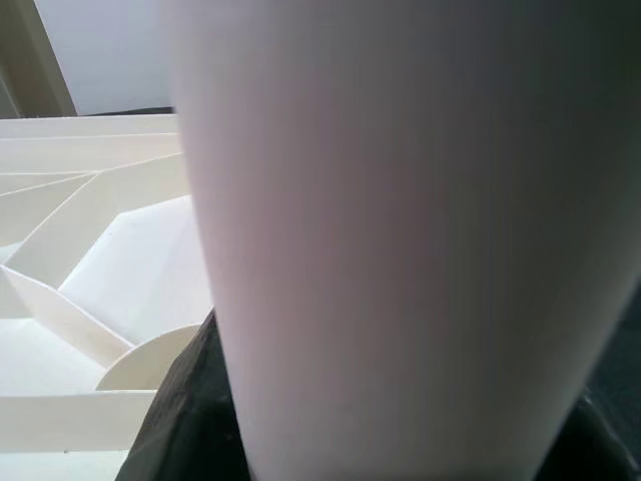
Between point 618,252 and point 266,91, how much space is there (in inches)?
1.90

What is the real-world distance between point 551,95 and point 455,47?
1.1 centimetres

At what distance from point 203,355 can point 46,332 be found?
21.4cm

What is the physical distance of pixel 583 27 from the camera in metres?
0.038

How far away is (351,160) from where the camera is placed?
0.044 meters

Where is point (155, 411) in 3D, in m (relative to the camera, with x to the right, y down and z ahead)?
(-0.025, 0.027, 0.061)

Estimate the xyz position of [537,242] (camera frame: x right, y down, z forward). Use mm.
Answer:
(25, 1, 46)

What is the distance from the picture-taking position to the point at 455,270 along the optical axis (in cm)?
4.7

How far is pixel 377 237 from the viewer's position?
0.152 ft

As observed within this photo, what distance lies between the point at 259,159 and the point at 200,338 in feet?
0.119

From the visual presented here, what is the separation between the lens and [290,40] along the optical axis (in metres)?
0.041

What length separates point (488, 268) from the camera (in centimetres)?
4.7

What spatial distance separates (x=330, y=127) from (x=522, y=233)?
2.5 centimetres

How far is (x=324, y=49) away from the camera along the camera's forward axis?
0.133ft

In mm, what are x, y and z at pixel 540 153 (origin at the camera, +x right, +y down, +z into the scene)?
(23, -9, 42)

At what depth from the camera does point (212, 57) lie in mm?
46

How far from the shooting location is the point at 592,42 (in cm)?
3.9
